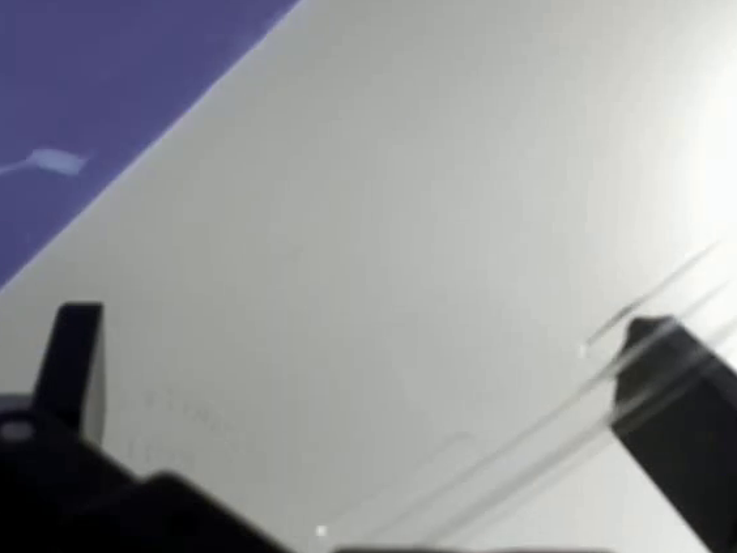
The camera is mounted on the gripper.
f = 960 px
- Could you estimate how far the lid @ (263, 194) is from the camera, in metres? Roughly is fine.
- about 0.28 metres
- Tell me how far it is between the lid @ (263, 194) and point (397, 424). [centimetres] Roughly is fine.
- about 10 centimetres
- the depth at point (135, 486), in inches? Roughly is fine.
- about 4 inches
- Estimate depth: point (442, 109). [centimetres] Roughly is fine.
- about 29 centimetres
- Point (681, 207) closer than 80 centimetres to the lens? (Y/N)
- Y
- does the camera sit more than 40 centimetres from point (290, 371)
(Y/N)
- N
